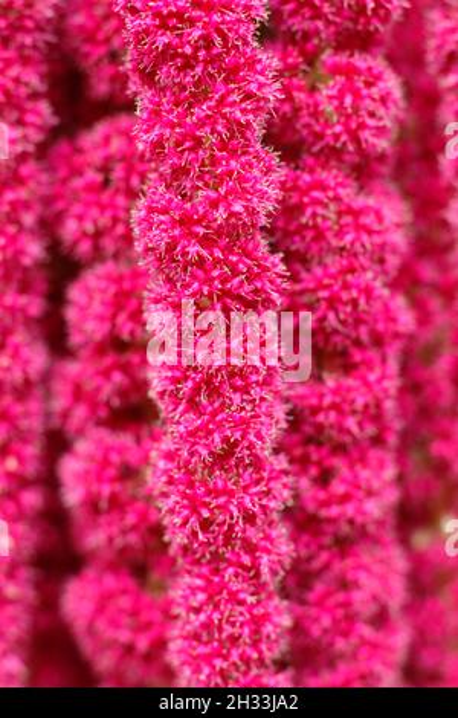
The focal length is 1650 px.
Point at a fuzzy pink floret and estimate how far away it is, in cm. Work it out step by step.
Position in the image: (336, 106)
Edge pixels: (280, 103), (400, 110)
Span in pixels = sqrt((400 - 280)**2 + (110 - 103)**2) = 120 px
Actual span ~ 1.6 cm
Depth = focal length * actual span / span in pixels = 1650 * 1.6 / 120 = 22.0 cm
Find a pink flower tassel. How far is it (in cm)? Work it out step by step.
Position in the image: (107, 413)
Edge pixels: (93, 129), (121, 683)
Span in pixels = sqrt((121 - 93)**2 + (683 - 129)**2) = 555 px
Actual span ~ 7.6 cm
Depth = focal length * actual span / span in pixels = 1650 * 7.6 / 555 = 22.6 cm
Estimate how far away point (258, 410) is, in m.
0.203
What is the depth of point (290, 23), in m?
0.213
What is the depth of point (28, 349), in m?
0.227
